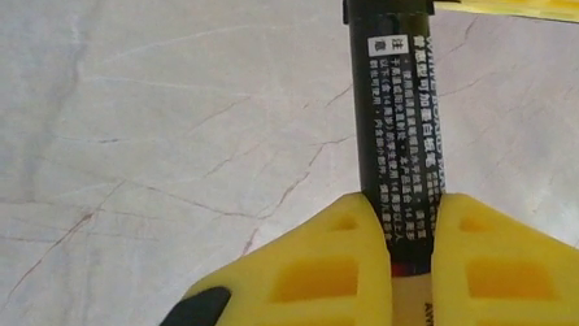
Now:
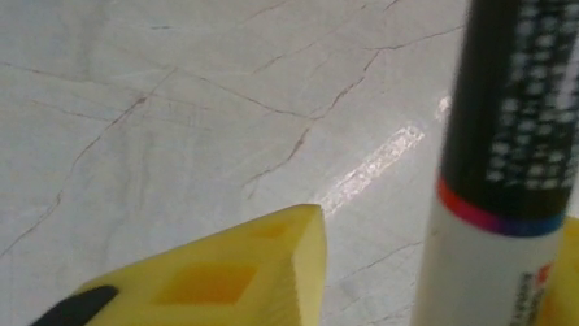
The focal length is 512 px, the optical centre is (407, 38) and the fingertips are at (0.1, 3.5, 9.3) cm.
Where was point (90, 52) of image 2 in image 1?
[35, 172]
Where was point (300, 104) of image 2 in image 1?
[248, 204]
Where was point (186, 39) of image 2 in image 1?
[135, 150]
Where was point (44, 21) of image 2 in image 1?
out of view
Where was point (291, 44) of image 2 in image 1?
[238, 147]
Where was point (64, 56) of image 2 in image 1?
[7, 179]
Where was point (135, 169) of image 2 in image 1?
[78, 291]
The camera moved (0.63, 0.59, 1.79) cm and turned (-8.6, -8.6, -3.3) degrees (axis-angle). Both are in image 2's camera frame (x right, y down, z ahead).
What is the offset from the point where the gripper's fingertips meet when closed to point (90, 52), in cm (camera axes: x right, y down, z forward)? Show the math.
Same point in image 1: (35, 172)
Lens distortion: small
With the camera's turn undone = (35, 172) rotated by (8.6, 8.6, 3.3) degrees = (144, 67)
Disparity in x = 144 − 90 = 54 px
Pixels from centre = 144 − 407 = -263 px
Depth = (focal length × move right − pixels from centre × move ahead) ÷ disparity = (512 × 0.63 − (-263) × 1.79) ÷ 54 = (322.56 − (-470.77)) ÷ 54 = 793.33 ÷ 54 = 14.7 cm
Right of the camera = (x − centre x) × depth ÷ focal length = (90 − 407) × 14.7 ÷ 512 = -9.1 cm
Down from the camera = (y − centre y) × depth ÷ focal length = (52 − 38) × 14.7 ÷ 512 = 0.4 cm
From the fingertips = (right, down, depth) − fingertips = (-9.1, 0.4, 14.7) − (0.1, 3.5, 9.3) = (-9.2, -3.1, 5.4) cm
Is that point where the fingertips would close? no
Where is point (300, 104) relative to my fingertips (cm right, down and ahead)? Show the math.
Same point in image 1: (248, 204)
Lens distortion: small
With the camera's turn undone = (248, 204) rotated by (8.6, 8.6, 3.3) degrees = (327, 112)
Disparity in x = 327 − 300 = 27 px
Pixels from centre = 327 − 407 = -80 px
Depth = (focal length × move right − pixels from centre × move ahead) ÷ disparity = (512 × 0.63 − (-80) × 1.79) ÷ 27 = (322.56 − (-143.2)) ÷ 27 = 465.76 ÷ 27 = 17.3 cm
Right of the camera = (x − centre x) × depth ÷ focal length = (300 − 407) × 17.3 ÷ 512 = -3.6 cm
Down from the camera = (y − centre y) × depth ÷ focal length = (104 − 38) × 17.3 ÷ 512 = 2.2 cm
From the fingertips = (right, down, depth) − fingertips = (-3.6, 2.2, 17.3) − (0.1, 3.5, 9.3) = (-3.7, -1.3, 8.0) cm
Is that point where the fingertips would close? no
